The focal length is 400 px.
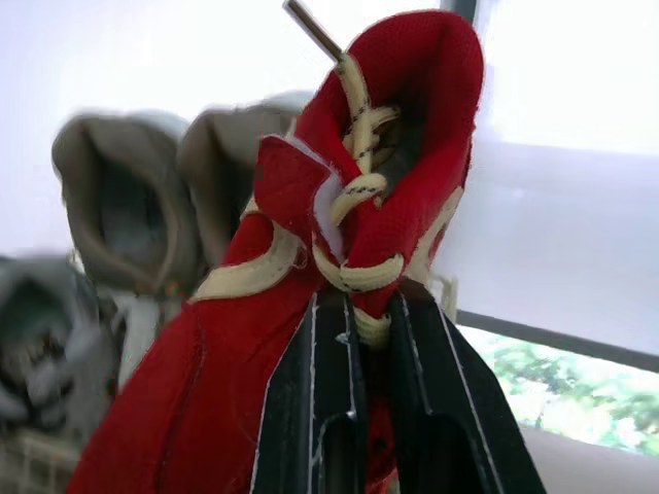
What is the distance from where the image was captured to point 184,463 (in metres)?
0.082

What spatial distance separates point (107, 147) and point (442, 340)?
0.691 feet

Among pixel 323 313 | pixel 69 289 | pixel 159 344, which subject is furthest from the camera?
pixel 69 289

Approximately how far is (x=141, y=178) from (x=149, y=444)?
0.173m

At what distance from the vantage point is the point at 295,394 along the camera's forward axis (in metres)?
0.062

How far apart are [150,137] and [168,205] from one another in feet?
0.156

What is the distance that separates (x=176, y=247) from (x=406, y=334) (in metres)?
0.176

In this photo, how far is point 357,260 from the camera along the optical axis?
0.256 feet

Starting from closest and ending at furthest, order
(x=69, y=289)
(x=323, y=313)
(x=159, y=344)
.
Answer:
(x=323, y=313), (x=159, y=344), (x=69, y=289)

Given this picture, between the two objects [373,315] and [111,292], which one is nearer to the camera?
[373,315]

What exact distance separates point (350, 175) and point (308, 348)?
39 mm

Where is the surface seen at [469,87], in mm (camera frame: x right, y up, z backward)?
(31, 36, -89)

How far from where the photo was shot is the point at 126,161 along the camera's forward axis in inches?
8.53

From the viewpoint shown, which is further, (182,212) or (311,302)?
(182,212)

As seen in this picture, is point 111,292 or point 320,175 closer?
point 320,175

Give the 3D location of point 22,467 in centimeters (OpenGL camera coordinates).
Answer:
(-12.1, -8.6, -15.8)

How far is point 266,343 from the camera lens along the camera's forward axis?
0.094m

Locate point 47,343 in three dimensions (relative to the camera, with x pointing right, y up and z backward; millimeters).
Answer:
(-119, -40, -169)

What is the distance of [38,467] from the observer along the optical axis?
0.520 feet

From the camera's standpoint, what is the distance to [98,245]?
0.222m

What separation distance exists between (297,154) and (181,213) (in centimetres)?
15.0

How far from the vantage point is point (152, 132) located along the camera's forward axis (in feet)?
0.802

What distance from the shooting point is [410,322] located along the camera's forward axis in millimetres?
72
